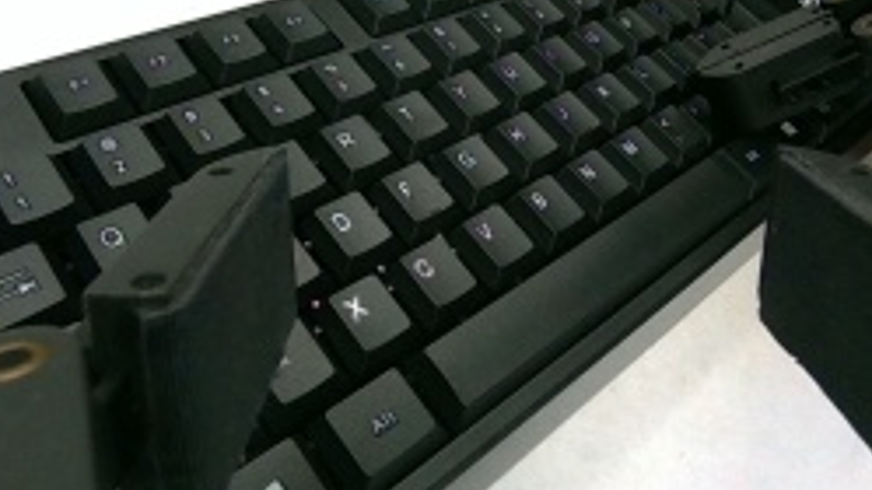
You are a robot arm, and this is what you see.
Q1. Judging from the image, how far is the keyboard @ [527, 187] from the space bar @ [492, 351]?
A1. It's about 4.6 cm.

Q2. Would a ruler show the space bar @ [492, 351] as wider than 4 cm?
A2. No

